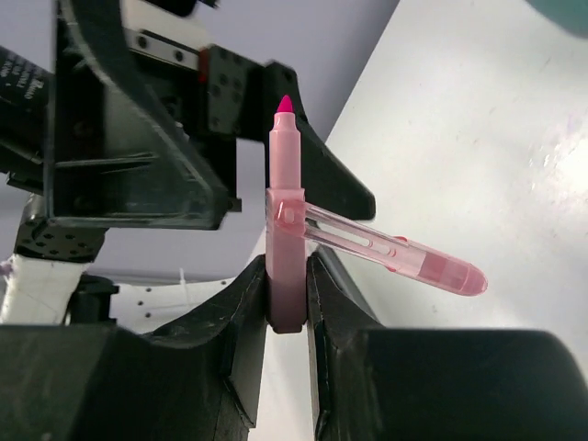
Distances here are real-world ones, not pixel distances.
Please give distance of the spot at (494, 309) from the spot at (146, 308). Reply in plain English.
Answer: Roughly 418mm in a straight line.
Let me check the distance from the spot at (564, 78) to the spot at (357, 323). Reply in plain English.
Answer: Looks like 415mm.
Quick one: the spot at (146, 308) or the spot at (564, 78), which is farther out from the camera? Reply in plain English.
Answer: Farther: the spot at (146, 308)
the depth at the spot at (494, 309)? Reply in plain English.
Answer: Roughly 384mm.
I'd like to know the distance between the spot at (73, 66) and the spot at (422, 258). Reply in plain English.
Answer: Looks like 157mm.
